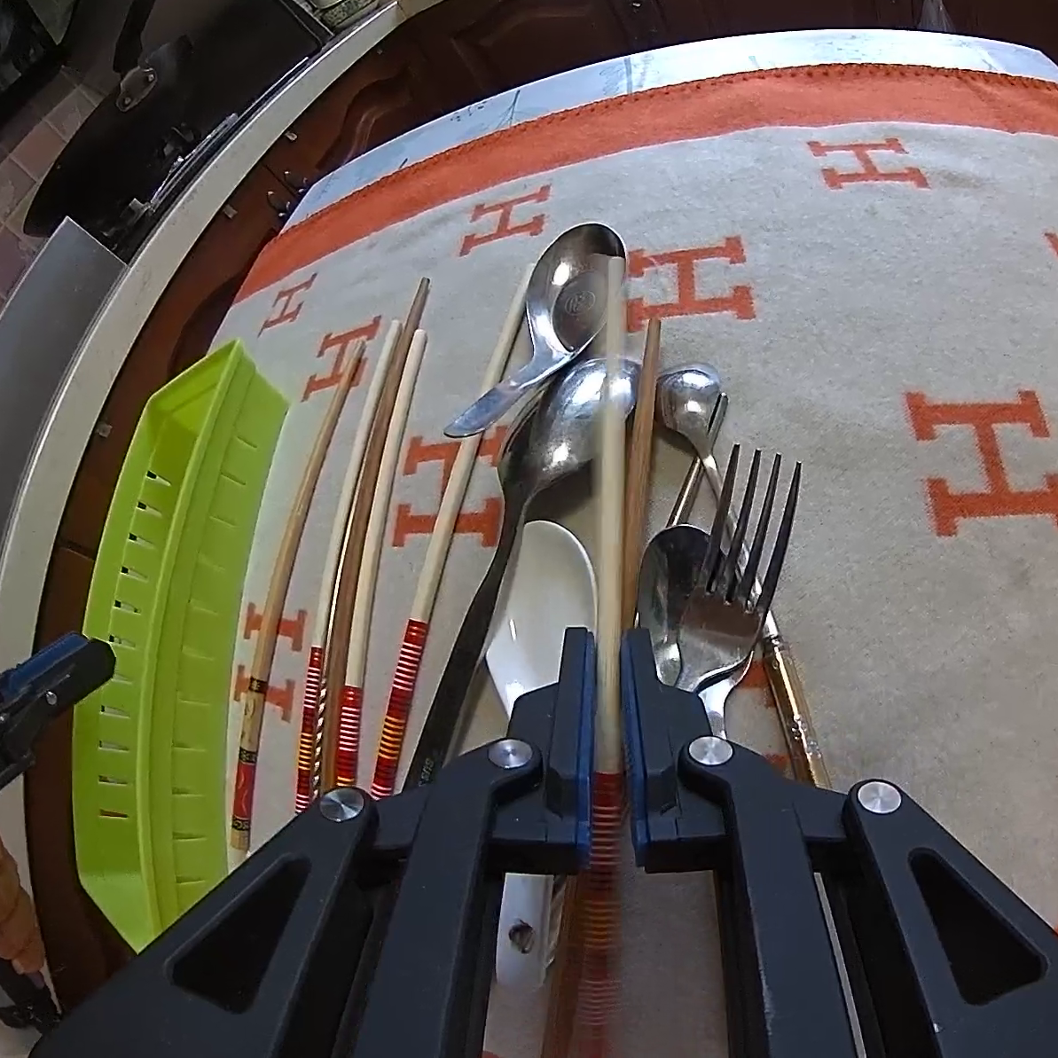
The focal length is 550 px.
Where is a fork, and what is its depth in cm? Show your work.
Location: (728, 607)
Edges: (701, 562), (776, 585)
Apparent size = sqrt((776 - 701)**2 + (585 - 562)**2) = 78 px
Actual size ~ 2.0 cm
Distance from the camera = focal length * actual size / apparent size = 550 * 2.0 / 78 = 14.1 cm
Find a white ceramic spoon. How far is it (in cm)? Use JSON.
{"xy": [551, 591], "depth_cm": 15.0}
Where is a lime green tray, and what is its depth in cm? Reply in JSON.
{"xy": [167, 583], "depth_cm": 16.9}
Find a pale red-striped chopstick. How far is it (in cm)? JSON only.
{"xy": [412, 643], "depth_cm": 16.5}
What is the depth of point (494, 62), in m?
0.613
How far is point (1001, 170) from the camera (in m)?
0.157
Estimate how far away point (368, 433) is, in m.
0.213
